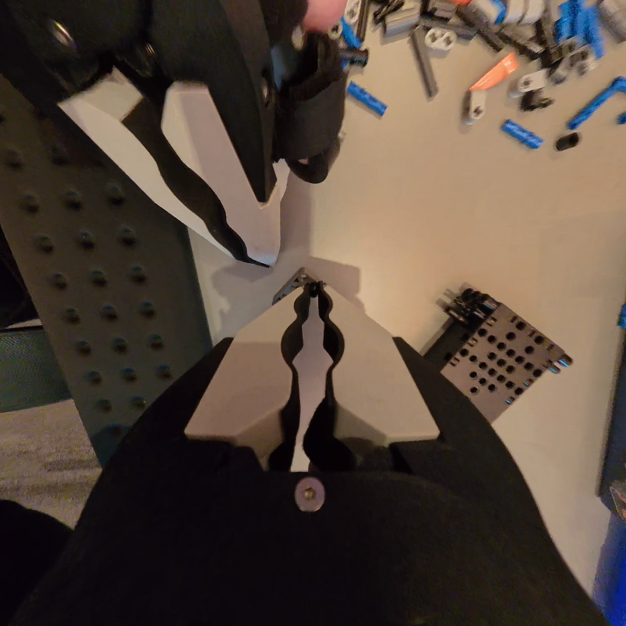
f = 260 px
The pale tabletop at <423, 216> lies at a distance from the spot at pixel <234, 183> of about 4.7 inches.
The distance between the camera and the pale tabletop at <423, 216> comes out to 6.5 inches.
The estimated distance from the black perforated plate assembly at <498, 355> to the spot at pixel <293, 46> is 7.3 inches.
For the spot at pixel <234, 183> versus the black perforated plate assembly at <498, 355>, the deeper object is the black perforated plate assembly at <498, 355>.
